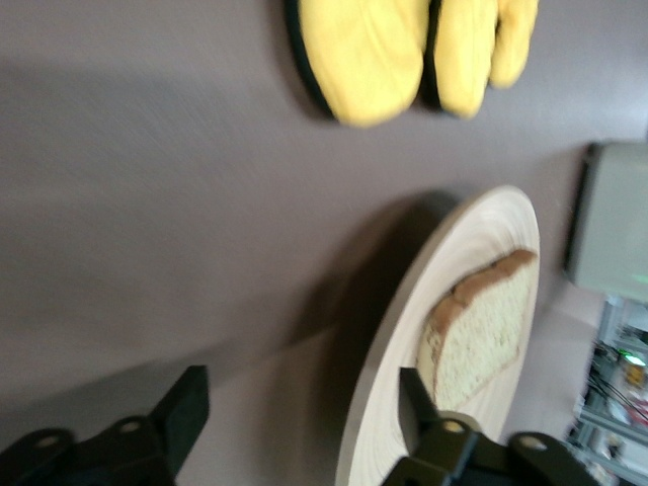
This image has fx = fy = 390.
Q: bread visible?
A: Yes
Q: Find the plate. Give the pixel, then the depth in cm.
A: [486, 233], 27.2 centimeters
